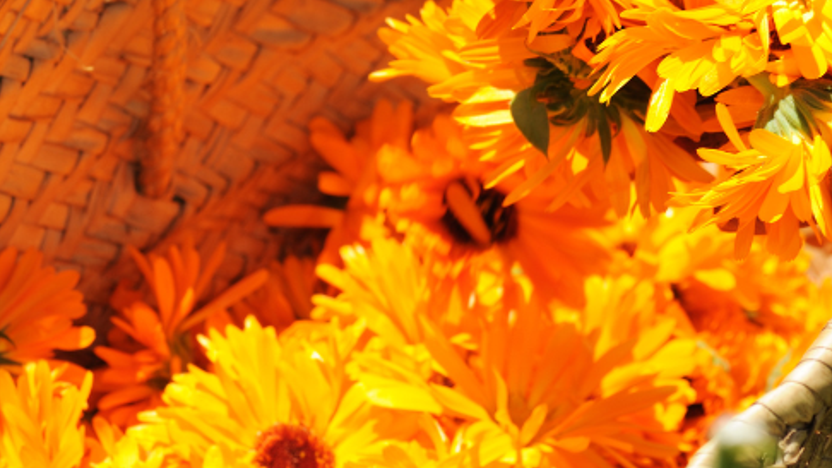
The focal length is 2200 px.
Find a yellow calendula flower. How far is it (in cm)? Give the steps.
Pixel: (279, 415)
Opposite edges: (163, 405), (420, 426)
Size in pixels = √((420 − 163)² + (426 − 405)²) = 258 px
Actual size ≈ 5.7 cm
Depth = focal length × actual size / size in pixels = 2200 × 5.7 / 258 = 48.6 cm
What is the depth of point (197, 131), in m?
0.55
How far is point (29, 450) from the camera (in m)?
0.47
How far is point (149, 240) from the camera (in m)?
0.55
